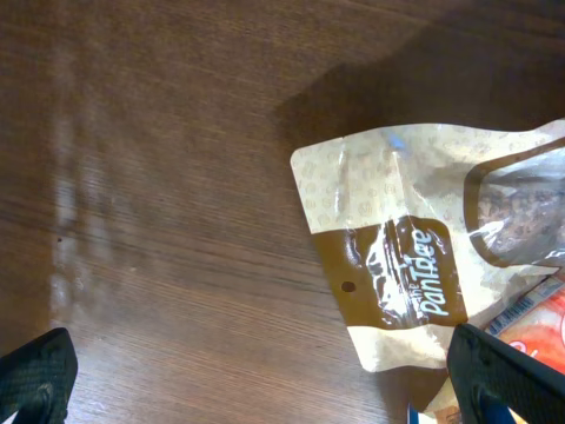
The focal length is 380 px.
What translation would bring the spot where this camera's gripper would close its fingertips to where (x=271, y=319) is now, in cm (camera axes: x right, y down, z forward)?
(-0.2, 3.5, 15.0)

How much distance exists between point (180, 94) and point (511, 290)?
0.653ft

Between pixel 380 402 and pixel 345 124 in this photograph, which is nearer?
pixel 345 124

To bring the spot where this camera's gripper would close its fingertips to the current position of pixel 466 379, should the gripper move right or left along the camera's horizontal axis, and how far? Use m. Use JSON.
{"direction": "right", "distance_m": 0.047}

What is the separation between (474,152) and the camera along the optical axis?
0.553ft

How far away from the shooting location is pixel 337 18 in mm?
189

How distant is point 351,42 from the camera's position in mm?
192

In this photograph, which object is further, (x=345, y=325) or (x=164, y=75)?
(x=345, y=325)

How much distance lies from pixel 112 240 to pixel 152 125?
3.16 inches

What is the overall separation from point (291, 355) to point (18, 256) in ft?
0.646

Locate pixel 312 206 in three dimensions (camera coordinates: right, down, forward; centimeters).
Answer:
(1.5, -0.3, 20.0)

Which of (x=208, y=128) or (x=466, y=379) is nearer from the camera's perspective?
(x=466, y=379)

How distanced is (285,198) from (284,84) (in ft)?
0.204

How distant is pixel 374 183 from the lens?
18.4 centimetres

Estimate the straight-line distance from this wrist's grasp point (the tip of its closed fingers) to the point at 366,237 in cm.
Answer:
11.3

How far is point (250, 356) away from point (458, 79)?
20.6 centimetres

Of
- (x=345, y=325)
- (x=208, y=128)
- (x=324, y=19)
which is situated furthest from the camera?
(x=345, y=325)

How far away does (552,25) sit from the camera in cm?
18.2

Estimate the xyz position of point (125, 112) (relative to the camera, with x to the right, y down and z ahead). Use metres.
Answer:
(-0.090, -0.057, 0.214)

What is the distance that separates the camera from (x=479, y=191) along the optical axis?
17.5 cm

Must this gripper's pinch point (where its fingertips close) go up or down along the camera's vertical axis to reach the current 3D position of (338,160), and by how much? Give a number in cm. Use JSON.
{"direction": "up", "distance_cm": 5.9}

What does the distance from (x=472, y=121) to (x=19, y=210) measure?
0.275 m

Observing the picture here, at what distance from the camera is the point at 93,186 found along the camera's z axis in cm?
23.0

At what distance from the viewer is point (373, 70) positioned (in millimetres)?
195

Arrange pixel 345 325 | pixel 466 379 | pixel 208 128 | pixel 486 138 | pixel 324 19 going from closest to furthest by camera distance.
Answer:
pixel 466 379 → pixel 486 138 → pixel 324 19 → pixel 208 128 → pixel 345 325

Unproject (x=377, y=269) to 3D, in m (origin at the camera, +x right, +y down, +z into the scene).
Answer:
(0.049, 0.030, 0.203)

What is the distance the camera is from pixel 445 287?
197 millimetres
